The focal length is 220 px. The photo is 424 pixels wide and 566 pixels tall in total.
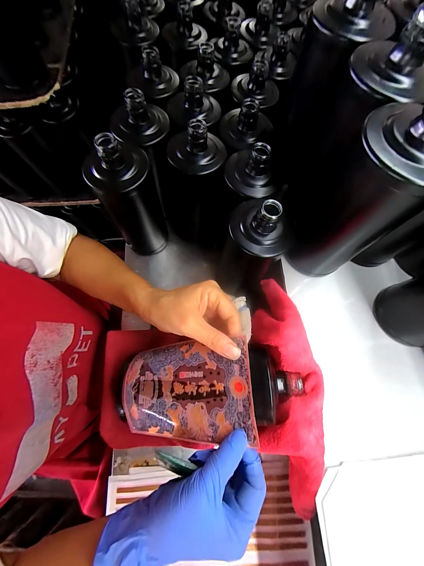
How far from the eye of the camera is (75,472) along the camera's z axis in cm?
40.4

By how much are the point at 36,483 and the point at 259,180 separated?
1132 mm

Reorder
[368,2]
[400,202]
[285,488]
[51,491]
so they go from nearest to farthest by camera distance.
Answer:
[400,202] → [368,2] → [285,488] → [51,491]

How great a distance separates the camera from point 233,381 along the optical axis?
21.6 centimetres

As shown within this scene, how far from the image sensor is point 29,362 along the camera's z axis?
0.242m

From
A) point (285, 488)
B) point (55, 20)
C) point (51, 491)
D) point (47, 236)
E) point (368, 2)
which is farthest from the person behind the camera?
point (51, 491)

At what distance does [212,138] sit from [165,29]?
256 mm

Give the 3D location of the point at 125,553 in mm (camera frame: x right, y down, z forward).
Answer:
(-68, 214, 174)

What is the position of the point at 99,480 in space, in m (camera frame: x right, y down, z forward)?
(-0.205, 0.360, 0.401)

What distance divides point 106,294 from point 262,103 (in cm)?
36.2

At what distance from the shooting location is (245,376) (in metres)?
0.210

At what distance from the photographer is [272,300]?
0.301 meters

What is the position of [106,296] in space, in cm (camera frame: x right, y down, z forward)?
(-14.2, 1.8, 29.6)

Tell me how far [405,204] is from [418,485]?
0.284 metres

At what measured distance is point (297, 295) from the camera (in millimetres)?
360

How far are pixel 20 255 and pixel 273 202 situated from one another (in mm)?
277

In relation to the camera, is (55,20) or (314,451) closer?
(314,451)

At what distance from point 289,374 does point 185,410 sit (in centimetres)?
11.6

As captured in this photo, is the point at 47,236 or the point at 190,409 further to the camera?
the point at 47,236

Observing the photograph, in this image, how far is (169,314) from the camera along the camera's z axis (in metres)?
0.221

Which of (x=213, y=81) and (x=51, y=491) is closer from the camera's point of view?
(x=213, y=81)

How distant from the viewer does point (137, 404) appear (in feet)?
0.753

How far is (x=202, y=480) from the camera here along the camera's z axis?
178 millimetres
